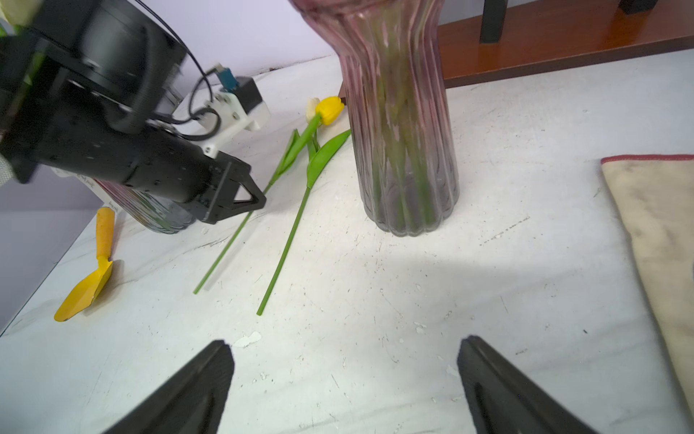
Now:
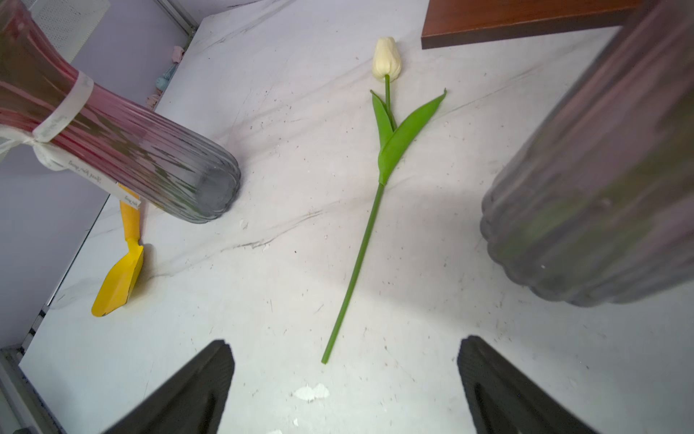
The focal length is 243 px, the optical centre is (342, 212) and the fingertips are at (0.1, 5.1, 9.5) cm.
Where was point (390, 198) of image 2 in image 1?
[314, 196]
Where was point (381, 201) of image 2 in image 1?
[307, 198]
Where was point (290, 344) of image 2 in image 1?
[233, 309]
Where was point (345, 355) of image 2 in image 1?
[275, 306]
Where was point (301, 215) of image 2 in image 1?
[251, 217]
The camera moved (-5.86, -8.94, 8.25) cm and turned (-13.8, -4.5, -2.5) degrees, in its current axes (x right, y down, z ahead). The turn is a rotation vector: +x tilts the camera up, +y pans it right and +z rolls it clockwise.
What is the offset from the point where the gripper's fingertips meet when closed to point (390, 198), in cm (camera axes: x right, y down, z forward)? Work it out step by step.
In image 1: (314, 196)
Lens distortion: small
Corrected for the turn = (314, 196) rotated by (13.8, 4.5, 2.5) degrees = (335, 134)
Shift in y = 134 - 198 = -64 px
Pixels from centre = 134 - 212 = -78 px
Depth = (focal length * move down - pixels from centre * move ahead) / shift = (243 * (-8.94) - (-78) * 8.25) / (-64) = (-2172.42 - (-643.5)) / (-64) = -1528.92 / (-64) = 23.9 cm
Right of the camera ~ 4.7 cm
Down from the camera ~ -1.2 cm
From the fingertips = (right, down, depth) - fingertips = (4.7, -1.2, 23.9) - (0.1, 5.1, 9.5) = (4.6, -6.3, 14.4) cm
Would the fingertips close on that exact spot? no
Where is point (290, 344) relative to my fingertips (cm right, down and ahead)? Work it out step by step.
In image 1: (233, 309)
Lens distortion: small
Corrected for the turn = (233, 309) rotated by (13.8, 4.5, 2.5) degrees = (258, 240)
Shift in y = 240 - 344 = -104 px
Pixels from centre = 240 - 212 = 28 px
Depth = (focal length * move down - pixels from centre * move ahead) / shift = (243 * (-8.94) - 28 * 8.25) / (-104) = (-2172.42 - 231) / (-104) = -2403.42 / (-104) = 23.1 cm
Right of the camera ~ -5.0 cm
Down from the camera ~ 11.7 cm
From the fingertips = (right, down, depth) - fingertips = (-5.0, 11.7, 23.1) - (0.1, 5.1, 9.5) = (-5.1, 6.6, 13.6) cm
Would the fingertips close on that exact spot? no
